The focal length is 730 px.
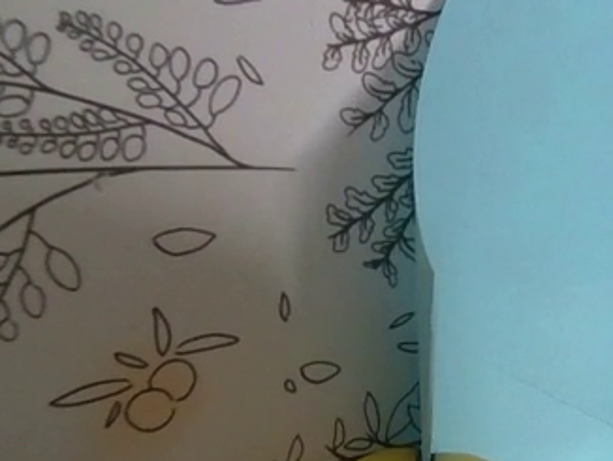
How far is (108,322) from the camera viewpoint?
81 millimetres

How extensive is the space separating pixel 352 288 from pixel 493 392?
28 mm

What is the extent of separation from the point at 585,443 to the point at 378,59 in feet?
0.217

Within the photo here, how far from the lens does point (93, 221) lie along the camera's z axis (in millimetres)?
79

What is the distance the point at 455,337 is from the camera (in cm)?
9.9

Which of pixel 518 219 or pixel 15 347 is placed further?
pixel 518 219

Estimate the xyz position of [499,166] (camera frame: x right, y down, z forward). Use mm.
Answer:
(27, -9, 99)

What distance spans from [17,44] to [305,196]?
34mm

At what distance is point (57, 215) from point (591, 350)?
77 millimetres

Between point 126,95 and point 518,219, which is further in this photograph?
point 518,219

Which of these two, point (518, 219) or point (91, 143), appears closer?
point (91, 143)

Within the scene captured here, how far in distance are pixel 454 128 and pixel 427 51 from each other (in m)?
0.011

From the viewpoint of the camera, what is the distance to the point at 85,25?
77mm

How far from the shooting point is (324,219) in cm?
9.0

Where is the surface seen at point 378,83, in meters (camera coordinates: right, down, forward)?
(0.009, -0.018, 0.091)

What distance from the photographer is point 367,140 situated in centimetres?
9.1

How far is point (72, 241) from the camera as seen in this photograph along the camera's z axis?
0.079 metres

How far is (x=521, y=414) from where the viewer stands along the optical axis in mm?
104

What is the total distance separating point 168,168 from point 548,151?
0.053 meters

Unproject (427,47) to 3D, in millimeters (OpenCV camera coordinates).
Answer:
(16, -24, 93)

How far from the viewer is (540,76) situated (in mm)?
100
